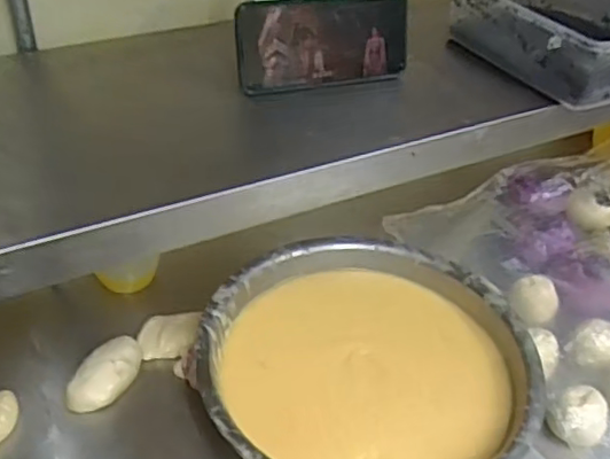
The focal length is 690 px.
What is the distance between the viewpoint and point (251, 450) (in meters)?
0.562

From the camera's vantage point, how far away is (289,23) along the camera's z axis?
603mm

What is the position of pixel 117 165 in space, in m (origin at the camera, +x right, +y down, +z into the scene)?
(-0.200, -0.068, 0.726)

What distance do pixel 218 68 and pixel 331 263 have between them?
0.807 feet

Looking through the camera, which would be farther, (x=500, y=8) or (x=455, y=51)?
(x=455, y=51)

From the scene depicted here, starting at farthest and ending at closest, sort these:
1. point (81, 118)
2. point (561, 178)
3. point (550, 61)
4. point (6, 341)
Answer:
point (561, 178), point (6, 341), point (81, 118), point (550, 61)

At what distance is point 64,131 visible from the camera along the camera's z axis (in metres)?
0.692

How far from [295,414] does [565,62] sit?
39.8cm

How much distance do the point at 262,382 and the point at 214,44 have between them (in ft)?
1.166

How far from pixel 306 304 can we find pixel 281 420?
0.466 ft

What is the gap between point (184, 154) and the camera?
0.756 meters

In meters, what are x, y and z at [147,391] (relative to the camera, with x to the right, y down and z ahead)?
(-0.163, 0.168, 0.706)

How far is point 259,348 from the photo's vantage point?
2.241 ft

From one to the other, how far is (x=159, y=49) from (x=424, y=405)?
17.53 inches

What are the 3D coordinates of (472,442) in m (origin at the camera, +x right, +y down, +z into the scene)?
(0.148, 0.188, 0.611)

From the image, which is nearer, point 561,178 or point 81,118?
point 81,118

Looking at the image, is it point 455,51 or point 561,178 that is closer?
point 455,51

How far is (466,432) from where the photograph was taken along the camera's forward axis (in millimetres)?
619

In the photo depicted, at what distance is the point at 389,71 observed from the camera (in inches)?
25.77

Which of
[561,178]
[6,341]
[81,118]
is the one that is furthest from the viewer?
[561,178]

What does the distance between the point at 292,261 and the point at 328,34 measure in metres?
0.253

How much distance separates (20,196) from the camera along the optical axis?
2.215 ft

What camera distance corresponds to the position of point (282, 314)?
717 millimetres
